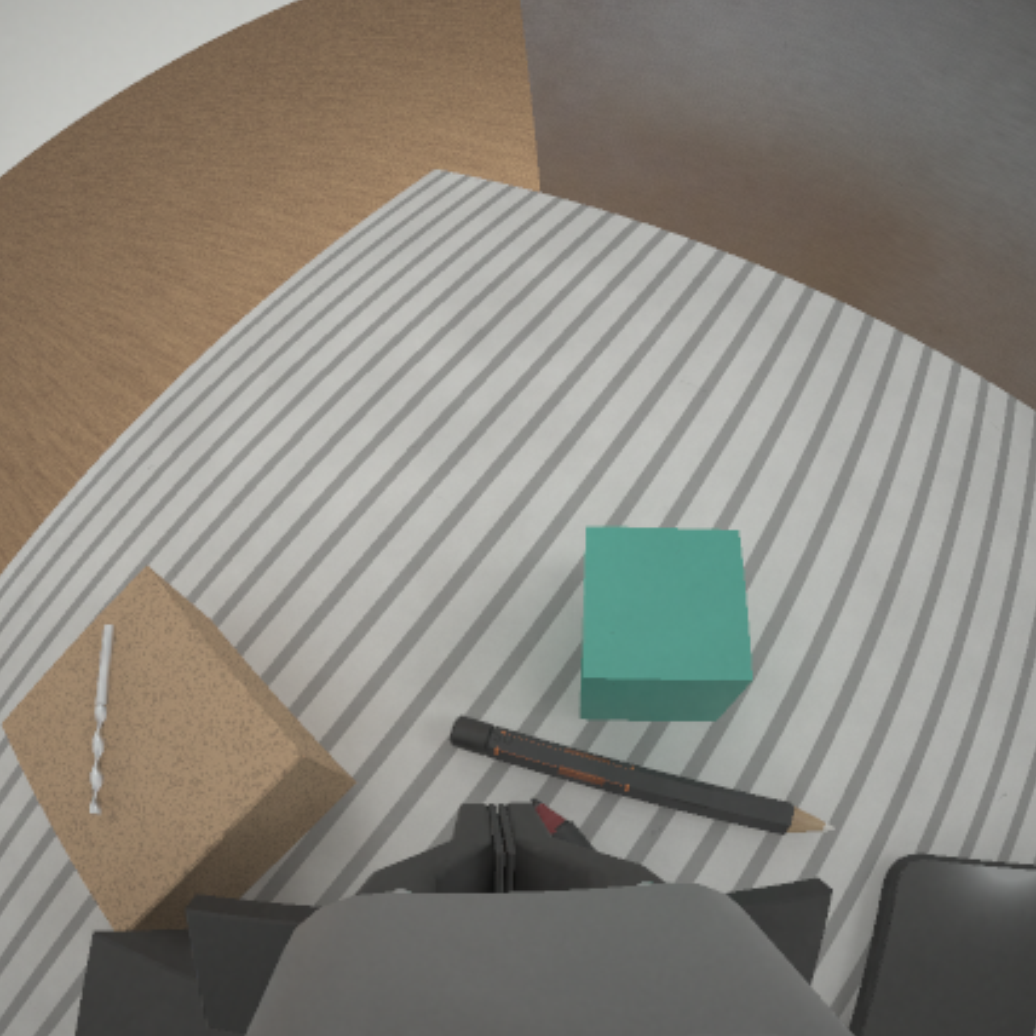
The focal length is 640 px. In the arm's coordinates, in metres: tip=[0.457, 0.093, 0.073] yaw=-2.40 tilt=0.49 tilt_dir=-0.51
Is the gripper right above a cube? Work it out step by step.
Cube: pixel (664, 625)
Spot straight below the gripper: (509, 845)
Error right in the image ≈ 0.043 m
Error up in the image ≈ 0.050 m
Image right, in the arm's axes = (cos(yaw), sin(yaw)) = (cos(-2.40), sin(-2.40)) = (-0.737, -0.675)
Image up, in the arm's axes = (-sin(yaw), cos(yaw)) = (0.675, -0.737)
Move = error right × image right + error up × image up = 0.043 × (-0.737, -0.675) + 0.050 × (0.675, -0.737) = (0.002, -0.066) m
Goal = tip + move = (0.457, 0.093) + (0.002, -0.066) = (0.459, 0.027) m
Distance to move = √(0.002² + (-0.066)²) = 0.066 m
Lined up (within 0.02 m)? 0.066 ≥ 0.02, so no
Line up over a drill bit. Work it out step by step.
Drill bit: pixel (102, 715)
Spot straight below the gripper: (509, 845)
Error right in the image ≈ -0.112 m
Error up in the image ≈ 0.028 m
Image right, in the arm's axes = (cos(yaw), sin(yaw)) = (cos(-2.40), sin(-2.40)) = (-0.737, -0.675)
Image up, in the arm's axes = (-sin(yaw), cos(yaw)) = (0.675, -0.737)
Move = error right × image right + error up × image up = -0.112 × (-0.737, -0.675) + 0.028 × (0.675, -0.737) = (0.101, 0.055) m
Goal = tip + move = (0.457, 0.093) + (0.101, 0.055) = (0.558, 0.148) m
Distance to move = √(0.101² + 0.055²) = 0.115 m
Lined up before the move (within 0.02 m)? 0.115 ≥ 0.02, so no
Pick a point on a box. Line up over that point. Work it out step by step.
Box: pixel (168, 761)
Spot straight below the gripper: (509, 845)
Error right in the image ≈ -0.088 m
Error up in the image ≈ 0.017 m
Image right, in the arm's axes = (cos(yaw), sin(yaw)) = (cos(-2.40), sin(-2.40)) = (-0.737, -0.675)
Image up, in the arm's axes = (-sin(yaw), cos(yaw)) = (0.675, -0.737)
Move = error right × image right + error up × image up = -0.088 × (-0.737, -0.675) + 0.017 × (0.675, -0.737) = (0.076, 0.047) m
Goal = tip + move = (0.457, 0.093) + (0.076, 0.047) = (0.533, 0.140) m
Distance to move = √(0.076² + 0.047²) = 0.089 m
Lined up before the move (within 0.02 m)? 0.089 ≥ 0.02, so no
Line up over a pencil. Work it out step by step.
Pencil: pixel (632, 780)
Spot straight below the gripper: (509, 845)
Error right in the image ≈ 0.035 m
Error up in the image ≈ 0.016 m
Image right, in the arm's axes = (cos(yaw), sin(yaw)) = (cos(-2.40), sin(-2.40)) = (-0.737, -0.675)
Image up, in the arm's axes = (-sin(yaw), cos(yaw)) = (0.675, -0.737)
Move = error right × image right + error up × image up = 0.035 × (-0.737, -0.675) + 0.016 × (0.675, -0.737) = (-0.015, -0.035) m
Goal = tip + move = (0.457, 0.093) + (-0.015, -0.035) = (0.442, 0.058) m
Distance to move = √((-0.015)² + (-0.035)²) = 0.038 m
Lined up before the move (within 0.02 m)? 0.038 ≥ 0.02, so no
